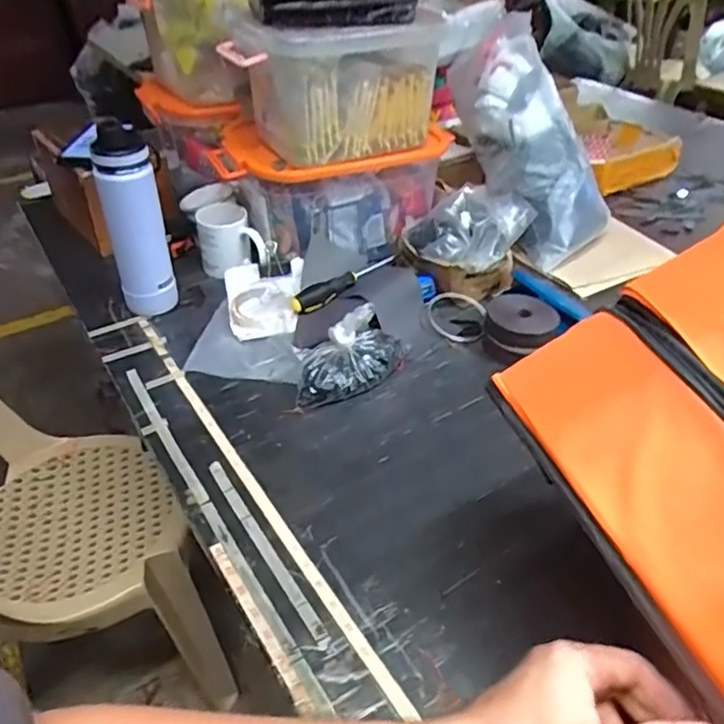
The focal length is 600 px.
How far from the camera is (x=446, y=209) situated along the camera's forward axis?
0.899 meters

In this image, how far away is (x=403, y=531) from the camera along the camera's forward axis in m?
0.622

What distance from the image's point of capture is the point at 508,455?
27.46 inches

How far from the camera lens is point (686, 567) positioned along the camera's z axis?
0.343m

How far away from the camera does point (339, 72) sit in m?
0.765

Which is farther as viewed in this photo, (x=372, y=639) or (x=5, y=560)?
(x=5, y=560)

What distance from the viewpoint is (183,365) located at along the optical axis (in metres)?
0.805

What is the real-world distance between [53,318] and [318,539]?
1.952 meters

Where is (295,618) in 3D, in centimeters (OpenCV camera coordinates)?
(-6.0, 23.1, 54.4)

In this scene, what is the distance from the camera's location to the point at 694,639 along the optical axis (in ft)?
1.101

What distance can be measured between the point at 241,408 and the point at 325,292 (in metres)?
0.224

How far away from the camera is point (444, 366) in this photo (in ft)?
2.703

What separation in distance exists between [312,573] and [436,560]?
0.122 meters

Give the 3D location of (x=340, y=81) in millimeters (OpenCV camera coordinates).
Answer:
(-27, -360, 775)

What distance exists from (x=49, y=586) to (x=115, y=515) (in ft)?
0.511

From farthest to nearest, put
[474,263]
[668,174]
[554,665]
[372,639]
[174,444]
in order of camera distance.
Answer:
[668,174] > [474,263] > [174,444] > [372,639] > [554,665]

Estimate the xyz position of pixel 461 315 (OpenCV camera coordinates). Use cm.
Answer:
(15.1, -7.1, 91.7)

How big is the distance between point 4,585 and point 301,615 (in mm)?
625

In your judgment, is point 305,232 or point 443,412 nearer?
point 443,412

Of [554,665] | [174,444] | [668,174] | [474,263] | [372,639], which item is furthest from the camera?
[668,174]

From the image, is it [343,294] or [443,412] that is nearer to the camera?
[443,412]

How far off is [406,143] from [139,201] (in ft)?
1.290

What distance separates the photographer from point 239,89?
96.9 centimetres
